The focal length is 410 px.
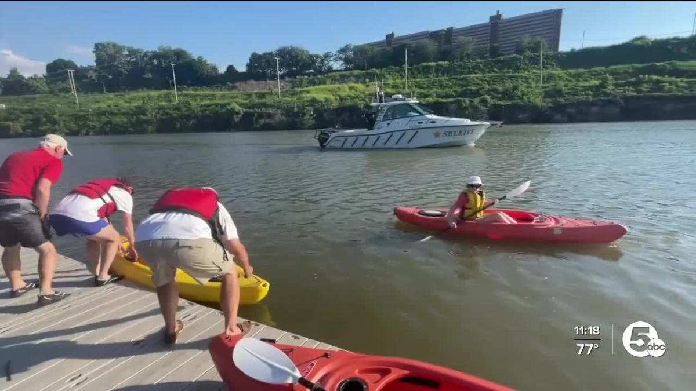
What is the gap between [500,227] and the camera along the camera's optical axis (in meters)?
7.10

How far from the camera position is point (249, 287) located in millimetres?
4977

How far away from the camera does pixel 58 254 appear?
6.48 m

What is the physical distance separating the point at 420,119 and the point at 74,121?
48.8 metres

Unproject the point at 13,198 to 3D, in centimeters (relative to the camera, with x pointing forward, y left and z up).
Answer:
(396, 320, -3)

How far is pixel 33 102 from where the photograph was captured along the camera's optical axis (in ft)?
213

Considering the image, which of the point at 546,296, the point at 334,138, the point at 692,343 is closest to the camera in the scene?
the point at 692,343

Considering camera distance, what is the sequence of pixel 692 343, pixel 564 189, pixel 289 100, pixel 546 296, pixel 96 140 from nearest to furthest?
pixel 692 343, pixel 546 296, pixel 564 189, pixel 96 140, pixel 289 100

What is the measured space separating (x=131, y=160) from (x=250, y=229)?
17.3 m

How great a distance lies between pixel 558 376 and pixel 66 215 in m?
4.94

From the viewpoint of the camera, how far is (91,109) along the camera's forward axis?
5678 centimetres

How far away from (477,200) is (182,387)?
584 cm

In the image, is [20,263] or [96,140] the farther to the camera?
[96,140]

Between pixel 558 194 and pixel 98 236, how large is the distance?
33.1 feet

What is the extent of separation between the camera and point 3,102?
6700cm

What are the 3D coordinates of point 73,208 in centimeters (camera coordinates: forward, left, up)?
(419, 277, -13)

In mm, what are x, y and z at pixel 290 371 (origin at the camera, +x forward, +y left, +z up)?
(2711, 377, -1148)

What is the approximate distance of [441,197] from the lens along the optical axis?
35.4 feet

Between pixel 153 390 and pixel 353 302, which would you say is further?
pixel 353 302

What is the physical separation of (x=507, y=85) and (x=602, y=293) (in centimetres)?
4981

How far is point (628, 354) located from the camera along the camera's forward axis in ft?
13.2

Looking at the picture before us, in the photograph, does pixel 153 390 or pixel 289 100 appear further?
pixel 289 100

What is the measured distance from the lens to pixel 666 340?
416cm
